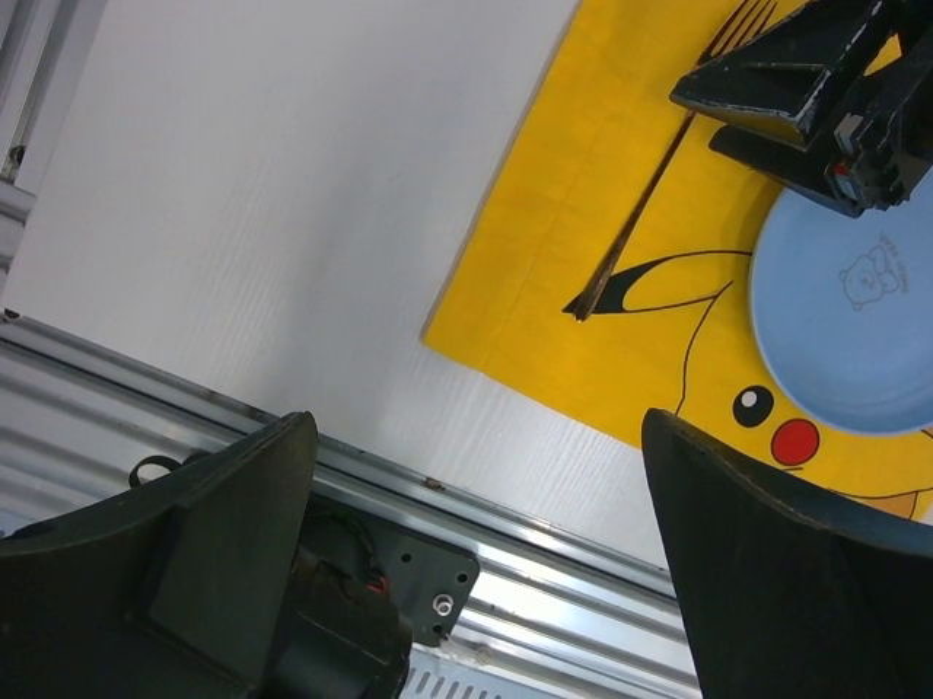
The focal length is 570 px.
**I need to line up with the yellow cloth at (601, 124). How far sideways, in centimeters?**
Something like 7.2cm right.

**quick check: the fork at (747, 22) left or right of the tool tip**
Right, as far as I can tell.

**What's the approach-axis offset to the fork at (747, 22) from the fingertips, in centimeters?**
Close to 28.5cm.

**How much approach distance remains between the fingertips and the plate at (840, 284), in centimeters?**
Close to 19.2cm.

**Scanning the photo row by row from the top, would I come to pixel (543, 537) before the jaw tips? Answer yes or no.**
No.

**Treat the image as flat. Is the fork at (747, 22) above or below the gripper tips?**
The fork at (747, 22) appears above the gripper tips in the image.

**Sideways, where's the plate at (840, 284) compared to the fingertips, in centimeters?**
Should be 23.7cm right.

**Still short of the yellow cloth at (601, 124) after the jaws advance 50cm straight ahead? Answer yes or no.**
No

